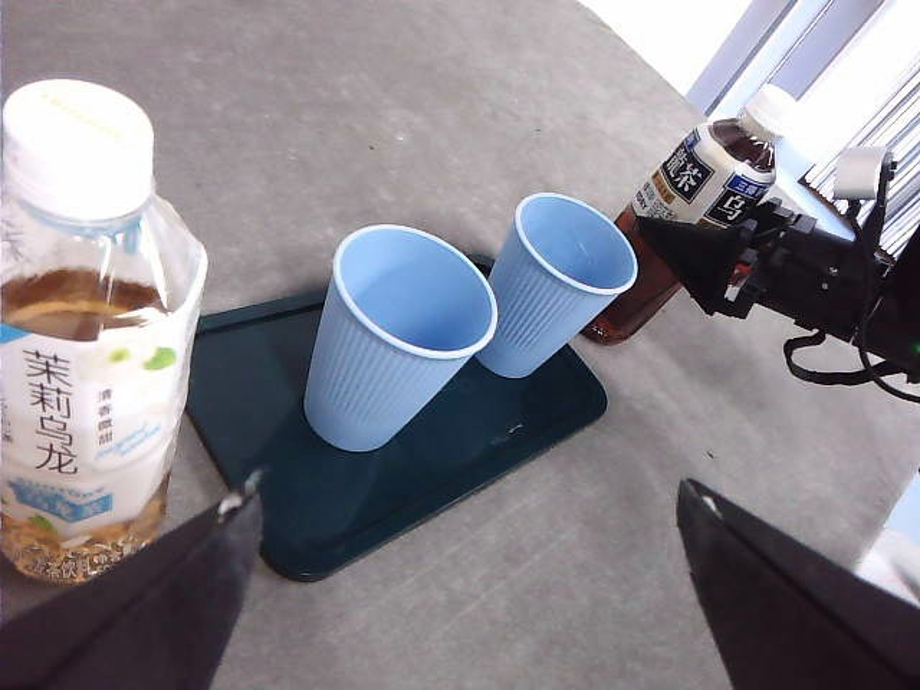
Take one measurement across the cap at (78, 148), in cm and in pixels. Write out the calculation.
Actual span ~ 3.2 cm
Endpoints: (78, 81), (78, 217)
Span in the image = 217 - 81 = 136 px
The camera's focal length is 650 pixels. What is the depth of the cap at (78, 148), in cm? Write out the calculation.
Distance = focal length * actual span / span in the image = 650 * 3.2 / 136 = 15.3 cm
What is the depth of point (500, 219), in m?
0.577
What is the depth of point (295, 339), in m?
0.402
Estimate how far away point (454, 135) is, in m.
0.629
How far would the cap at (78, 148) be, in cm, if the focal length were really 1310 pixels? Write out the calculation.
Distance = focal length * actual span / span in the image = 1310 * 3.2 / 136 = 30.8 cm
